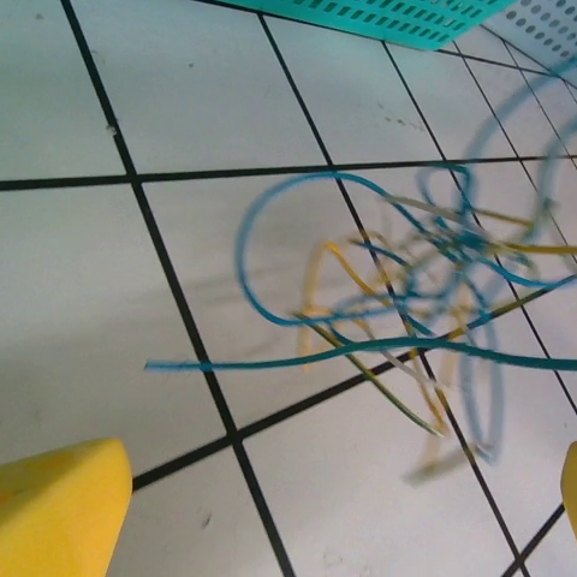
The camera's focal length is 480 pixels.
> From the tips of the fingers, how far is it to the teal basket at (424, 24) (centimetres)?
Looks like 30.2 cm.
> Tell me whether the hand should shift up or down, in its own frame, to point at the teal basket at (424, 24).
Move the gripper up.
